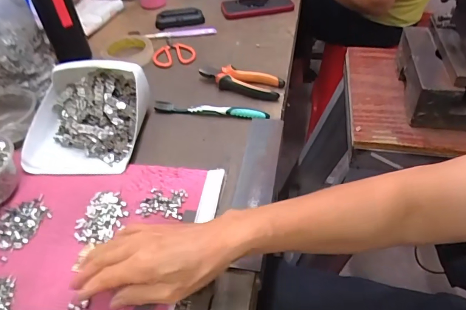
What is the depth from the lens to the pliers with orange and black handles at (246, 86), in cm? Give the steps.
Edges: (198, 69), (283, 87)
True size across the line of sight ≈ 15.2 cm
Apparent size = sqrt((283 - 198)^2 + (87 - 69)^2) = 87 px
Focal length ≈ 370 px
Depth = focal length * true size / apparent size = 370 * 15.2 / 87 = 64.6 cm
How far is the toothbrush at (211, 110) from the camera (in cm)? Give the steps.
Edges: (153, 106), (269, 114)
True size across the line of sight ≈ 18.6 cm
Apparent size = sqrt((269 - 153)^2 + (114 - 106)^2) = 116 px
Depth = focal length * true size / apparent size = 370 * 18.6 / 116 = 59.3 cm
